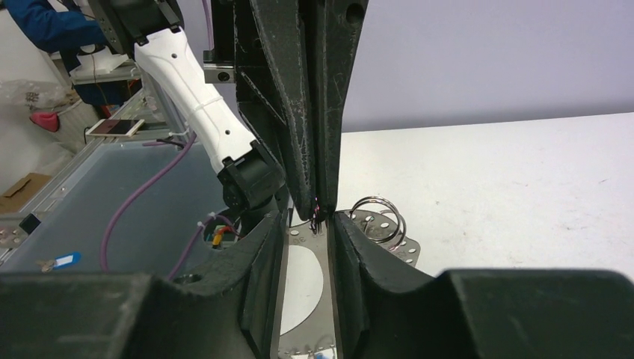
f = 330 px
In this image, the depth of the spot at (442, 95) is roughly 0.674 metres.
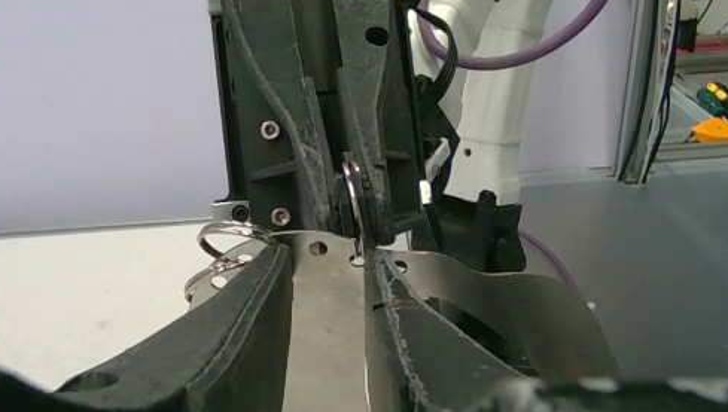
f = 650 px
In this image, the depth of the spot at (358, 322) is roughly 0.148 metres.
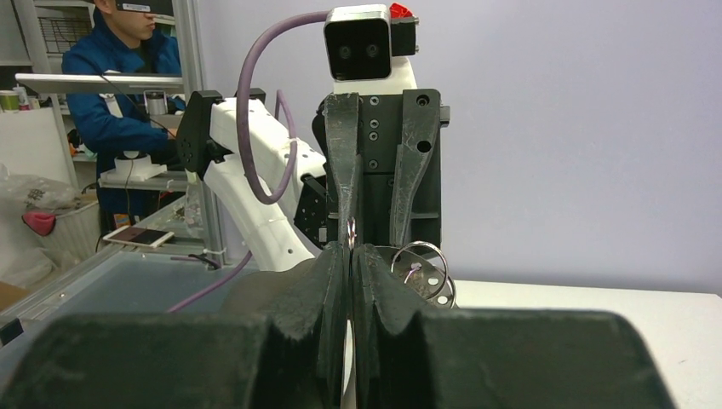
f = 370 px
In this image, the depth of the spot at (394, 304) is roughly 0.083 metres.
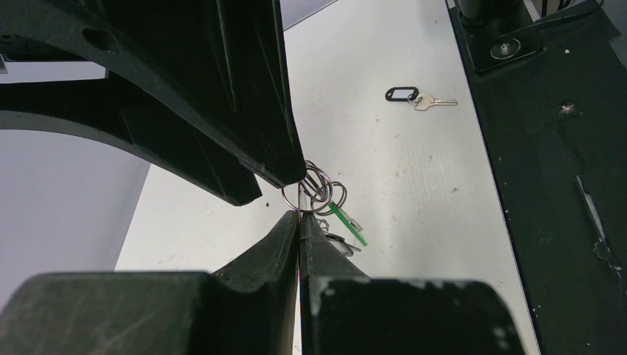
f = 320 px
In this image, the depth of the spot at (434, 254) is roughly 0.319 metres.
